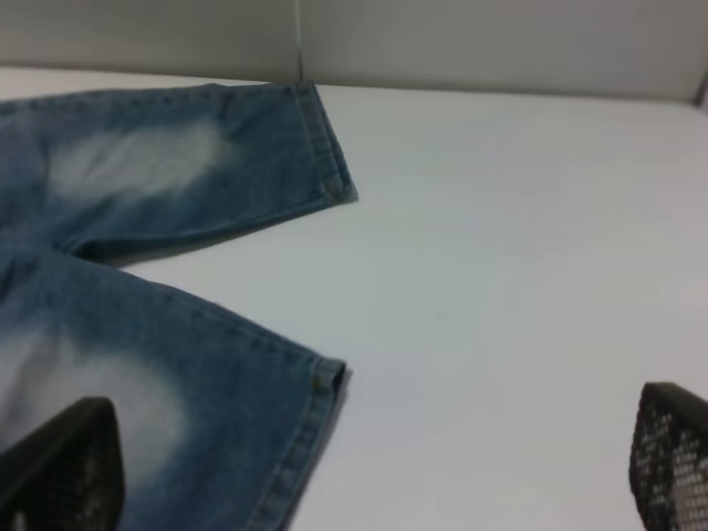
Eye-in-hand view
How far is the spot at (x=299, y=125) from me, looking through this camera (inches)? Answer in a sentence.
Its depth is about 25.9 inches.
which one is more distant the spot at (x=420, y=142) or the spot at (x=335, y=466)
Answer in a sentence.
The spot at (x=420, y=142) is further away.
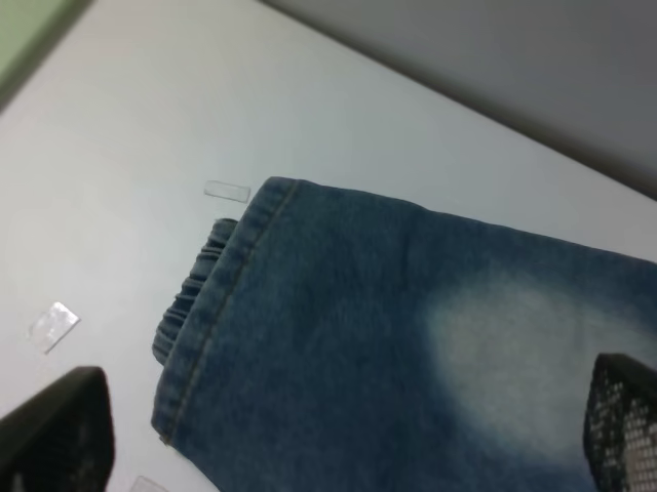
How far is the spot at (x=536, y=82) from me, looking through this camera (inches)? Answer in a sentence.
Its depth is about 16.7 inches.
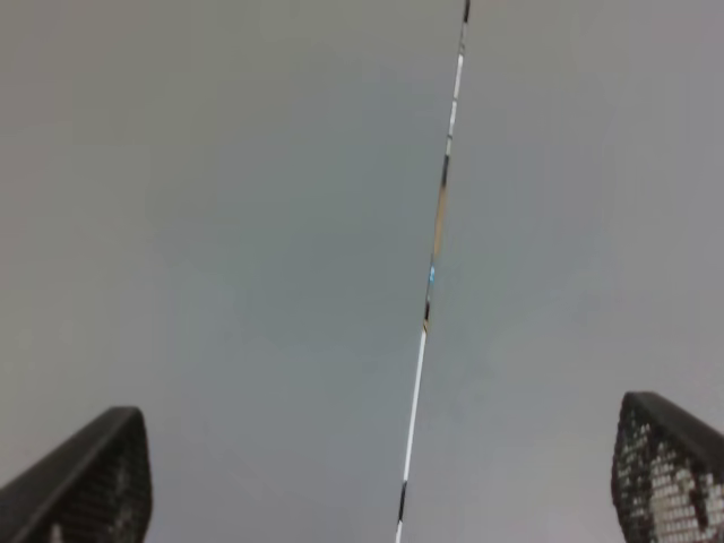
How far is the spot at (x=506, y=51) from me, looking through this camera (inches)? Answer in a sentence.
Its depth is about 17.2 inches.
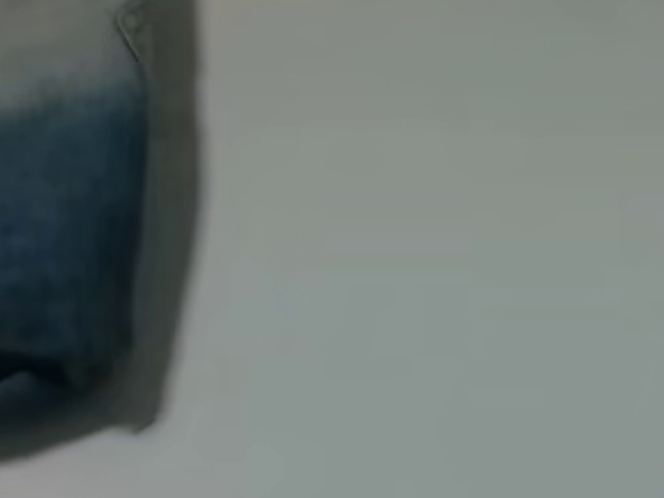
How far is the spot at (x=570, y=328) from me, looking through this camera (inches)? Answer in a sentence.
Its depth is about 19.8 inches.
